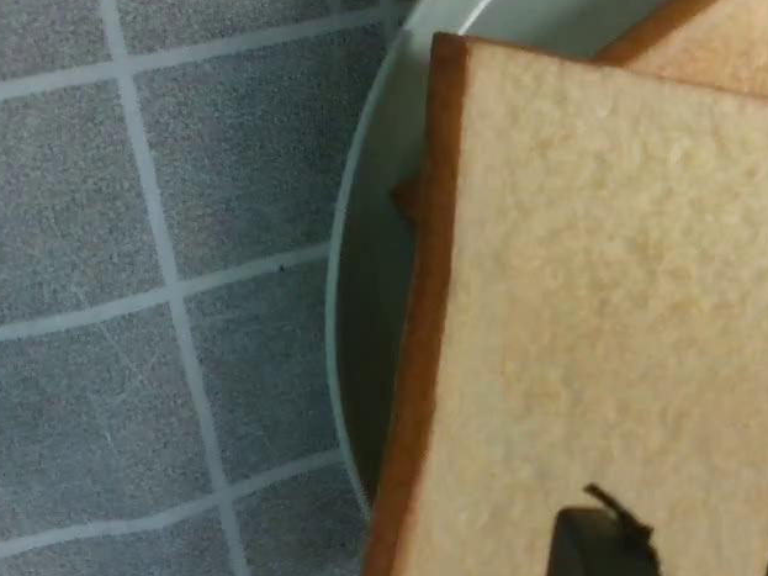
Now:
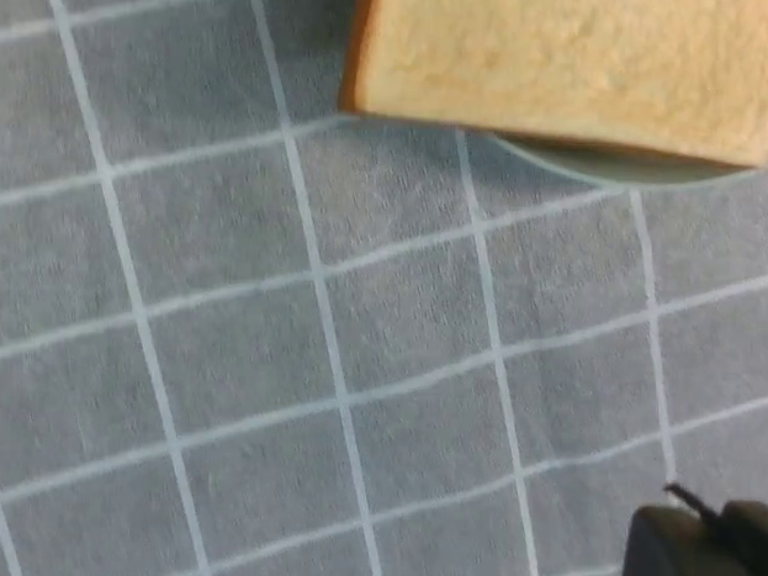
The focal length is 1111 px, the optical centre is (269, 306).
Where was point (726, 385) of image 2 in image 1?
out of view
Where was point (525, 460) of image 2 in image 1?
out of view
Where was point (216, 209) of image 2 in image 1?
out of view
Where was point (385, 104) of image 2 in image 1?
out of view
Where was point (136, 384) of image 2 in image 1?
out of view
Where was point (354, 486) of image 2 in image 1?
out of view
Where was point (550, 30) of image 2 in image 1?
out of view
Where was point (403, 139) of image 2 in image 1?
out of view
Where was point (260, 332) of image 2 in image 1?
out of view
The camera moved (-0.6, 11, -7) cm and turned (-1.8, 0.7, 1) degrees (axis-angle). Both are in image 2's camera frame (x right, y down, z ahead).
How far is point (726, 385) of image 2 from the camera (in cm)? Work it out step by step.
In image 1: out of view, so can't triangulate
Estimated depth ~ 35.0 cm
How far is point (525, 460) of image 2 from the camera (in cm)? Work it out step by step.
In image 1: out of view, so can't triangulate
Estimated depth ~ 33.4 cm
